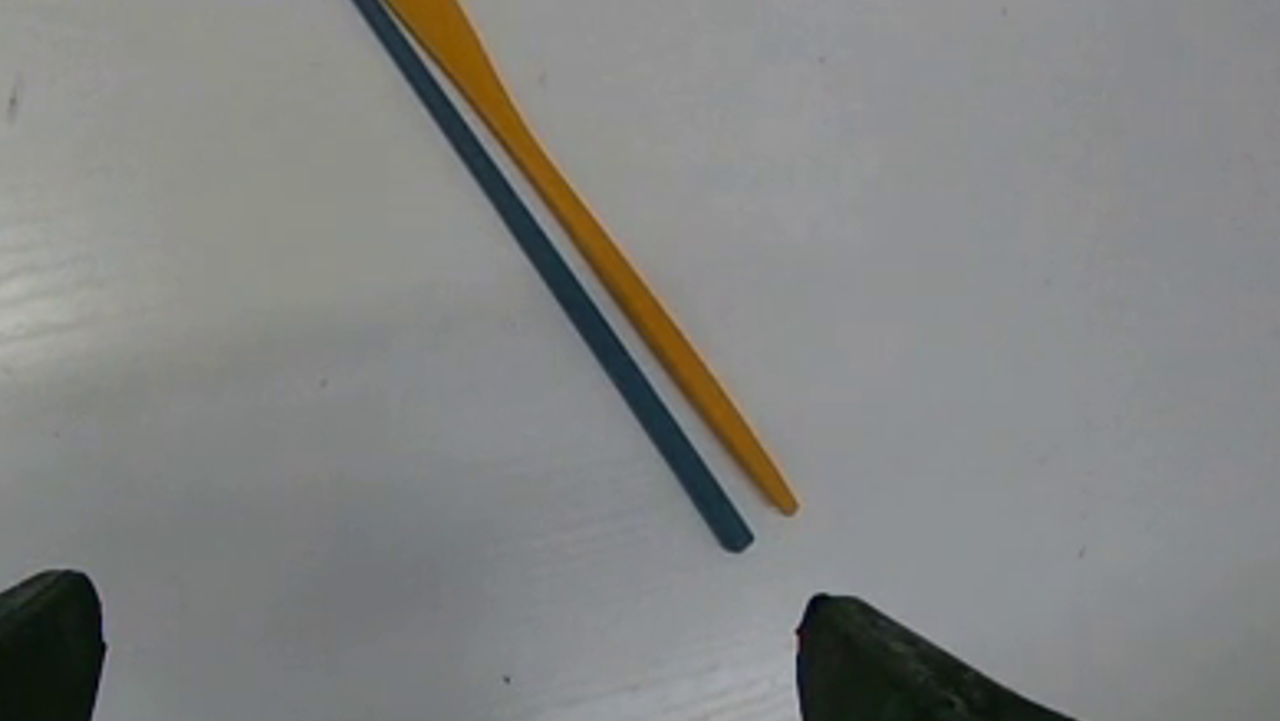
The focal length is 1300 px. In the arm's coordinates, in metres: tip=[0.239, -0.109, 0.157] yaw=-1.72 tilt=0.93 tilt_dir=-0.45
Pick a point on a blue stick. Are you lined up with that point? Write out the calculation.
Blue stick: at (577, 304)
Going straight down, the gripper lands at: (230, 534)
Gap right in the picture ≈ 0.082 m
Gap up in the picture ≈ 0.054 m
Picture right, in the arm's axes = (cos(yaw), sin(yaw)) = (cos(-1.72), sin(-1.72)) = (-0.149, -0.989)
Picture up, in the arm's axes = (-sin(yaw), cos(yaw)) = (0.989, -0.149)
Move = gap right · picture right + gap up · picture up = 0.082 · (-0.149, -0.989) + 0.054 · (0.989, -0.149) = (0.041, -0.089) m
Goal = tip + move = (0.239, -0.109) + (0.041, -0.089) = (0.280, -0.198) m
Length of the move = √(0.041² + (-0.089)²) = 0.098 m
Lined up (within 0.02 m)? 0.098 ≥ 0.02, so no
